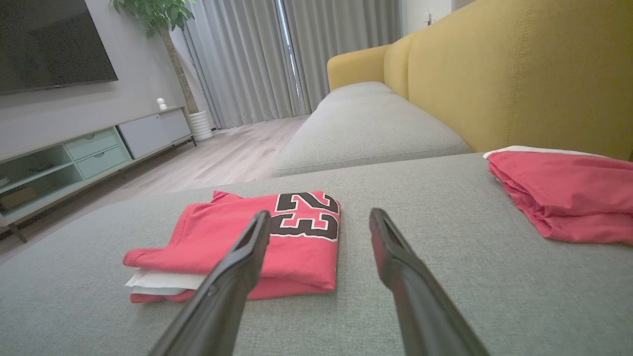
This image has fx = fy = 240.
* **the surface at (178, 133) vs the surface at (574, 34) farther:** the surface at (178, 133)
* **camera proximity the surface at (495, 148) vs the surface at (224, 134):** the surface at (495, 148)
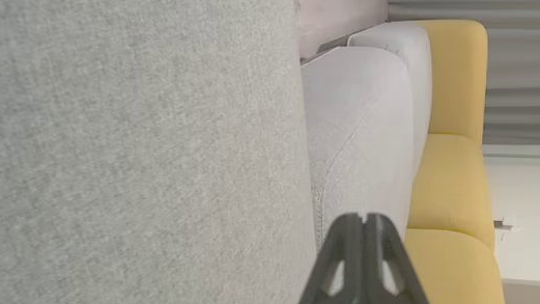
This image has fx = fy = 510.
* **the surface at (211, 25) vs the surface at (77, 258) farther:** the surface at (211, 25)
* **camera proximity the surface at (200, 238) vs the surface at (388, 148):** the surface at (200, 238)
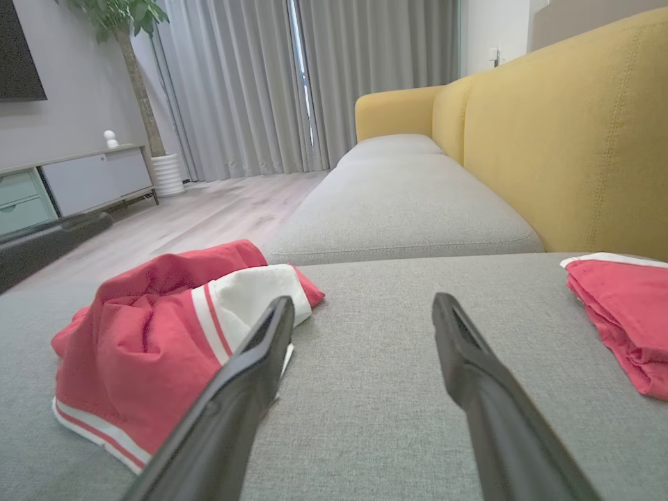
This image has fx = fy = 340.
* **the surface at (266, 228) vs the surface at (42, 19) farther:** the surface at (42, 19)
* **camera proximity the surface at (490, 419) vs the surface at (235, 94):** the surface at (490, 419)
